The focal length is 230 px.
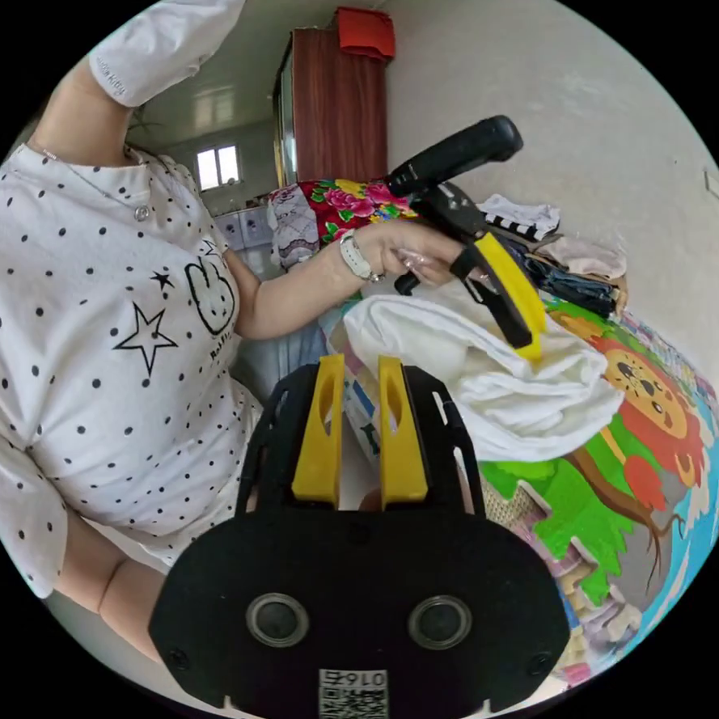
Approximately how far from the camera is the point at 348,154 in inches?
50.88

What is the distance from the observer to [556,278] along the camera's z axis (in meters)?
0.580

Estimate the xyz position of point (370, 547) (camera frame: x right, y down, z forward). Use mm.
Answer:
(2, 43, 42)

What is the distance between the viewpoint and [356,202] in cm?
99.2

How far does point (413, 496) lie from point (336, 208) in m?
1.160

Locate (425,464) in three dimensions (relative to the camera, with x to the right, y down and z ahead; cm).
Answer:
(2.1, 3.3, 6.6)

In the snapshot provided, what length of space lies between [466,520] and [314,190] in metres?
1.315

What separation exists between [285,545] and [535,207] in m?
1.354

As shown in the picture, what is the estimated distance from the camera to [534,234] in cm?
65.7

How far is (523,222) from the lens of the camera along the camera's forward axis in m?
0.684

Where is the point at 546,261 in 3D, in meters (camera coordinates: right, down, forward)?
(0.663, -0.348, 0.606)

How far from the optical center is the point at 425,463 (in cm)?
6.7

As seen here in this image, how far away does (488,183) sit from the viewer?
96.2cm

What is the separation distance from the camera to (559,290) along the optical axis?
0.591 m

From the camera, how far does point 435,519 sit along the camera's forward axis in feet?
0.154
